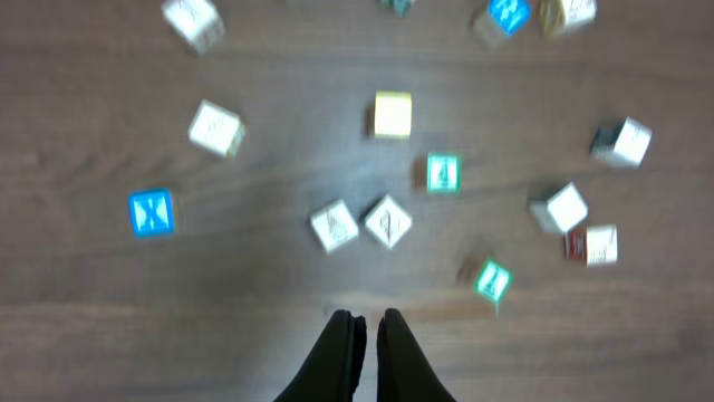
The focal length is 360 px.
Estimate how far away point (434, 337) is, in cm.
33.7
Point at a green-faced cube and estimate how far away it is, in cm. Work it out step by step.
Position in the image: (442, 163)
Edges: (443, 192), (445, 154)
Size in pixels = sqrt((445 - 443)^2 + (192 - 154)^2) = 38 px
Actual size: about 3.2 cm
Distance from the camera = focal length * actual size / size in pixels = 360 * 3.2 / 38 = 30.3 cm
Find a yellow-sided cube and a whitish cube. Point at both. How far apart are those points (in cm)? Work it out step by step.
Yellow-sided cube: at (393, 104), depth: about 29.5 cm
Whitish cube: at (336, 228), depth: about 29.2 cm
Gap in the image plane: about 11.0 cm
Depth gap = 29.5 - 29.2 = 0.3 cm
Total distance = sqrt(gap in the image plane^2 + depth gap^2) = sqrt(11.0^2 + 0.3^2) = 11.0 cm
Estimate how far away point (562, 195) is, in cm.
31.9
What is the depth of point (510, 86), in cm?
34.3
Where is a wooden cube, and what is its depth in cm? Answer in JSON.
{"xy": [559, 210], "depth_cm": 31.9}
